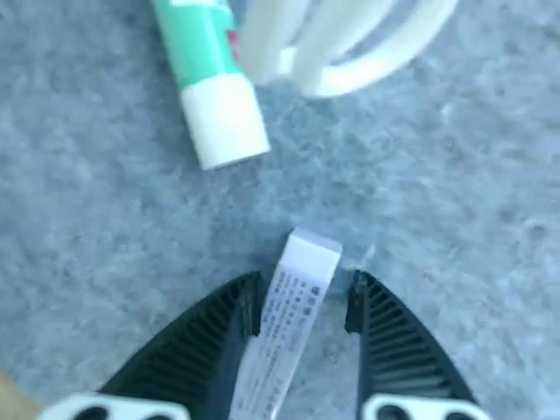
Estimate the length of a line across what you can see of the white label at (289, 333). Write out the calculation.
Actual span ≈ 1.4 cm
Endpoints: (261, 322), (307, 340)
Span in pixels = √((307 − 261)² + (340 − 322)²) = 49 px
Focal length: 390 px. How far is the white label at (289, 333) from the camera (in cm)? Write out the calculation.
Distance from the camera = focal length × actual span ÷ span in pixels = 390 × 1.4 ÷ 49 = 11.1 cm
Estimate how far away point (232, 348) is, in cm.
9.9
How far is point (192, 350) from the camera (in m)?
0.090
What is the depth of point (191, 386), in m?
0.081
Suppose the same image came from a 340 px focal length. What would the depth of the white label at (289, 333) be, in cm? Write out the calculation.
Distance from the camera = focal length × actual span ÷ span in pixels = 340 × 1.4 ÷ 49 = 9.7 cm
